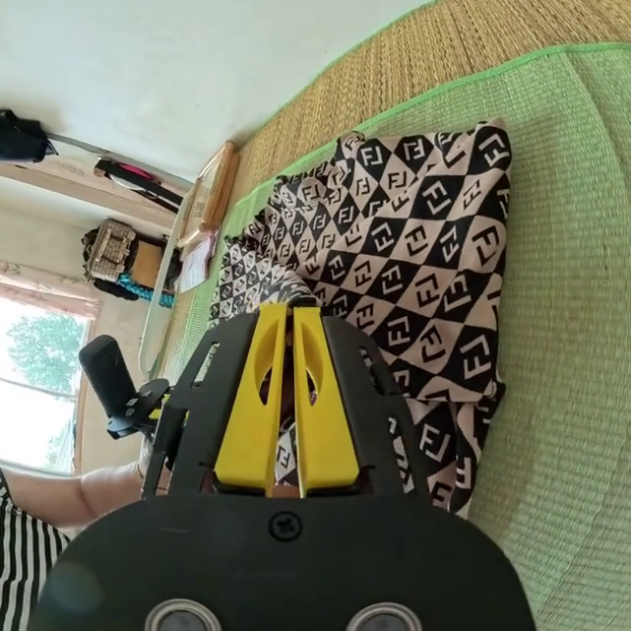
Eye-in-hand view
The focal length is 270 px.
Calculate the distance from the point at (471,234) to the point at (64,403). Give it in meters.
~4.368 m
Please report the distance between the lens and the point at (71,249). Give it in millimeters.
~2331 mm
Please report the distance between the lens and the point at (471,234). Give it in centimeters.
~21.8 cm
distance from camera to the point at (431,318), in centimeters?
~24.9 cm
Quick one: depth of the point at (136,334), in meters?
~2.988 m
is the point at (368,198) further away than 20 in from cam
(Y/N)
N
